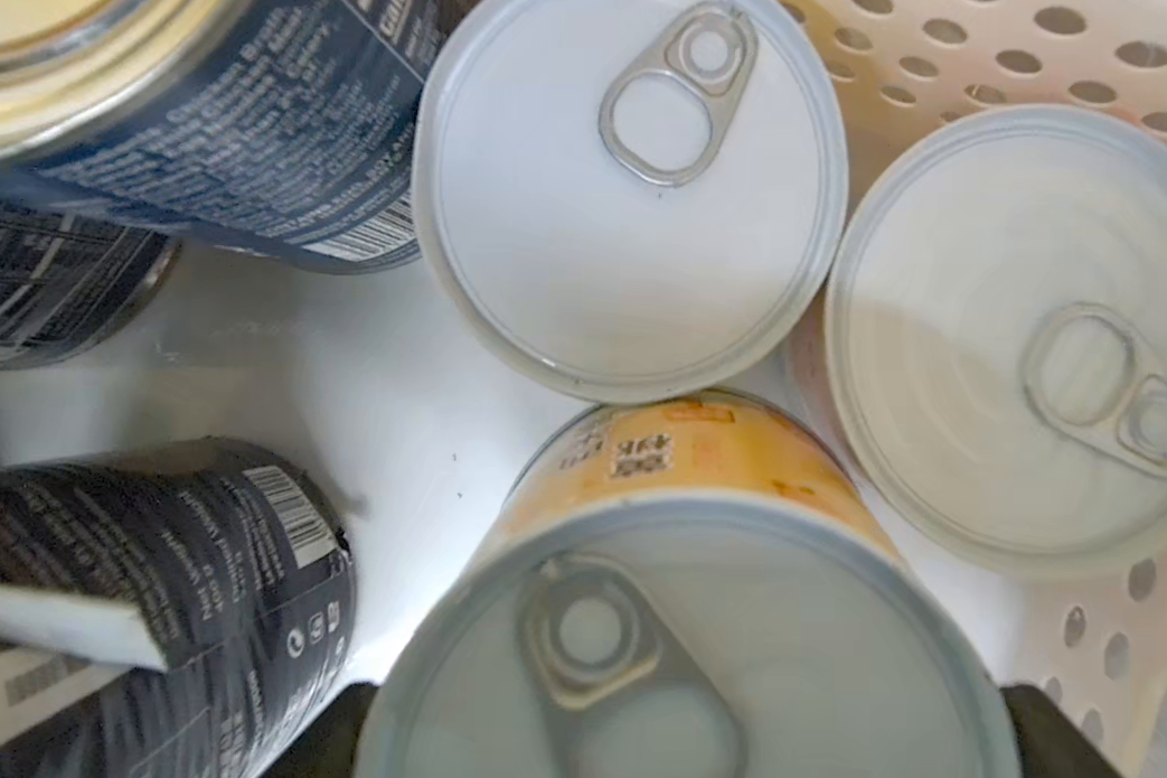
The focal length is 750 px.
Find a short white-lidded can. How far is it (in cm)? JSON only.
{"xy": [629, 124], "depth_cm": 13.2}
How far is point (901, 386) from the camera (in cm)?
13.1
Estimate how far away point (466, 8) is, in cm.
14.0
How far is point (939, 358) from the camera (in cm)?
13.1
